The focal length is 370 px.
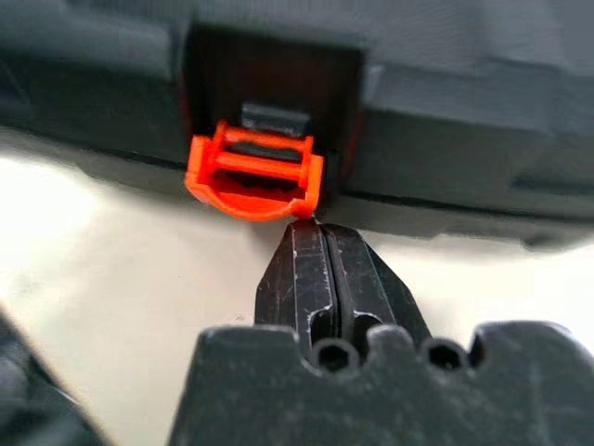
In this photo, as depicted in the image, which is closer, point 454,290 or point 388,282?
point 388,282

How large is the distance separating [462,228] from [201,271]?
0.246 feet

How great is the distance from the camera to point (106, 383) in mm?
101

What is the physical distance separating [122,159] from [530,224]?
0.314 ft

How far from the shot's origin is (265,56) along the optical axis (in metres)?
0.062

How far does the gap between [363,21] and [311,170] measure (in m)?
0.027

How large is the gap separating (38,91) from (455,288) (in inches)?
4.68

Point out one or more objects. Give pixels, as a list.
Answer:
- orange latch (252, 177)

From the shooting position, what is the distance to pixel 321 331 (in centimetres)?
6.3

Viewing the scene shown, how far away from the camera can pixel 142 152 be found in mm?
81

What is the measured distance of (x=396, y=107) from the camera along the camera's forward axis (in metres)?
0.059

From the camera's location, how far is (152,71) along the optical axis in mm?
60

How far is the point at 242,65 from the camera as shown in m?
0.064

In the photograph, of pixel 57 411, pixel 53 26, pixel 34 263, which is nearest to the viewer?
pixel 53 26

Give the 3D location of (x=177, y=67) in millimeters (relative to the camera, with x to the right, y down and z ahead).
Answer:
(-19, -25, 60)

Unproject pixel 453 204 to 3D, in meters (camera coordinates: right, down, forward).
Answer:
(0.035, -0.003, 0.080)

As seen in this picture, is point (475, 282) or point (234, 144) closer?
point (234, 144)

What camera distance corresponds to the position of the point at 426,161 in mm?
67
